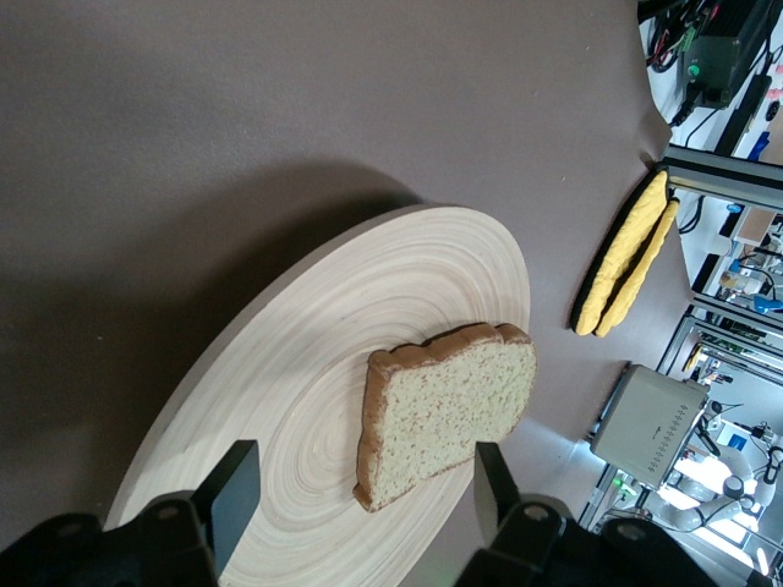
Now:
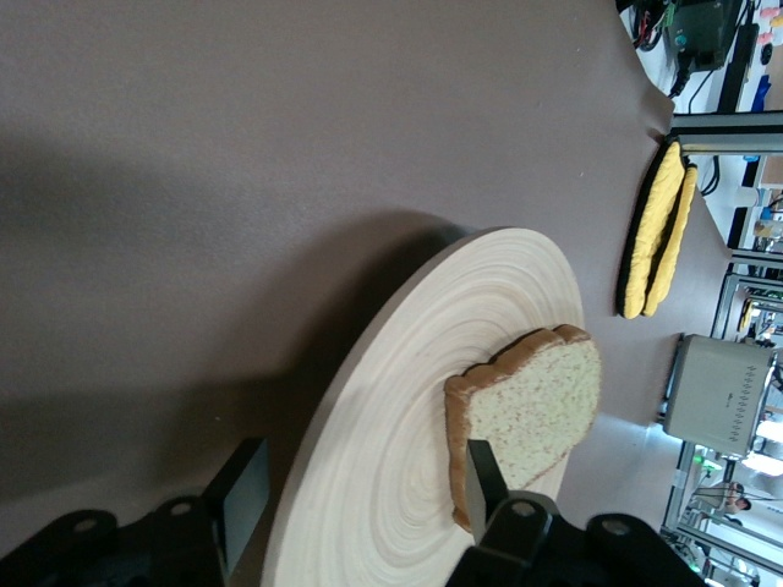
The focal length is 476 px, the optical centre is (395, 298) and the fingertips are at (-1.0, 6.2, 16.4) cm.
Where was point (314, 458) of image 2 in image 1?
[193, 399]
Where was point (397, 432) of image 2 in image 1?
[306, 394]
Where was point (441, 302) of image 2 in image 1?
[377, 269]
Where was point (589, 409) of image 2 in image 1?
[514, 412]
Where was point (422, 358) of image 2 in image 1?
[348, 324]
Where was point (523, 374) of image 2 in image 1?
[452, 364]
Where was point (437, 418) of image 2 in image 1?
[354, 390]
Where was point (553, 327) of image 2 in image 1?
[496, 323]
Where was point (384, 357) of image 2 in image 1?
[301, 311]
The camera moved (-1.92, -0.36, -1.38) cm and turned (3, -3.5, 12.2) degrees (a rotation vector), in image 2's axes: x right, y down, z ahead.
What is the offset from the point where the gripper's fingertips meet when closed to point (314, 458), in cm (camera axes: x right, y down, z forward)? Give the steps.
Match in image 1: (193, 399)
Lens distortion: small
Without the rotation = (193, 399) rotated by (-3, 3.5, -12.2) degrees = (252, 460)
Shift in x = 252 - 314 = -62 px
Pixels from centre = 252 - 395 = -143 px
Depth = (focal length × move right - pixels from centre × move ahead) / shift = (476 × (-1.92) - (-143) × (-1.38)) / (-62) = (-913.92 - 197.34) / (-62) = -1111.26 / (-62) = 17.9 cm
Right of the camera = (x - centre x) × depth / focal length = (314 - 395) × 17.9 / 476 = -3.0 cm
Down from the camera = (y - centre y) × depth / focal length = (458 - 298) × 17.9 / 476 = 6.0 cm
Offset = (right, down, depth) - fingertips = (-3.0, 6.0, 17.9) - (-1.0, 6.2, 16.4) = (-2.0, -0.2, 1.5) cm
Would the fingertips close on that exact spot? maybe
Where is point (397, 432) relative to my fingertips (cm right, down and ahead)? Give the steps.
Match in image 1: (306, 394)
Lens distortion: small
Without the rotation = (306, 394) rotated by (-3, 3.5, -12.2) degrees = (360, 433)
Shift in x = 360 - 397 = -37 px
Pixels from centre = 360 - 395 = -35 px
Depth = (focal length × move right - pixels from centre × move ahead) / shift = (476 × (-1.92) - (-35) × (-1.38)) / (-37) = (-913.92 - 48.3) / (-37) = -962.22 / (-37) = 26.0 cm
Right of the camera = (x - centre x) × depth / focal length = (397 - 395) × 26.0 / 476 = 0.1 cm
Down from the camera = (y - centre y) × depth / focal length = (432 - 298) × 26.0 / 476 = 7.3 cm
Offset = (right, down, depth) - fingertips = (0.1, 7.3, 26.0) - (-1.0, 6.2, 16.4) = (1.1, 1.1, 9.6) cm
Would the fingertips close on that exact spot? no
